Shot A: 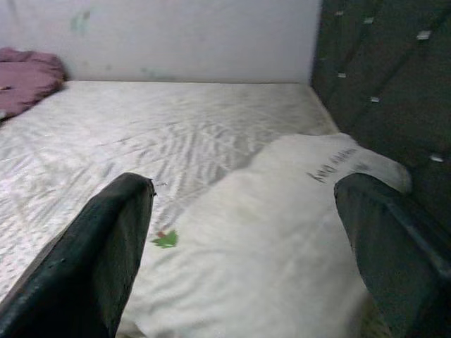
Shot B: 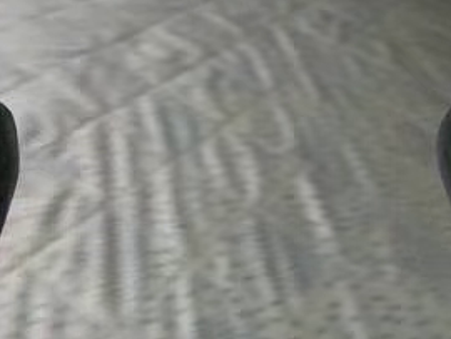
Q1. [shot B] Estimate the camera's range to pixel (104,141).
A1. 685 mm

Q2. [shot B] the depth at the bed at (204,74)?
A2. 812 mm

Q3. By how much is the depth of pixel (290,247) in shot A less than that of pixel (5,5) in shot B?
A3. 454 mm

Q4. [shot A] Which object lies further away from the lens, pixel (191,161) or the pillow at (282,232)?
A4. pixel (191,161)

